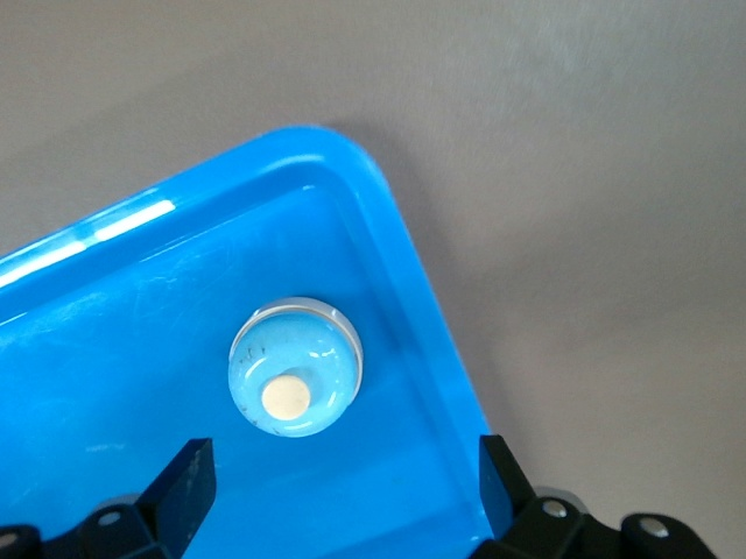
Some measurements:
Before grasping the blue tray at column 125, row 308, does the gripper need to go left? Answer: Yes.
Project the fingertip-to-blue tray vector onto the approach axis: how long is it? Give it in cm. Roughly is fine. Write numbers in words. Answer: Six centimetres.
